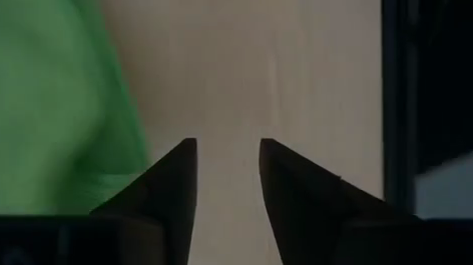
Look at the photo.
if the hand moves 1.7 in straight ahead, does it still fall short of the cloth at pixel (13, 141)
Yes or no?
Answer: No
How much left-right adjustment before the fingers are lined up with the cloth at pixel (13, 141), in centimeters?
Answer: Left 9.3 cm
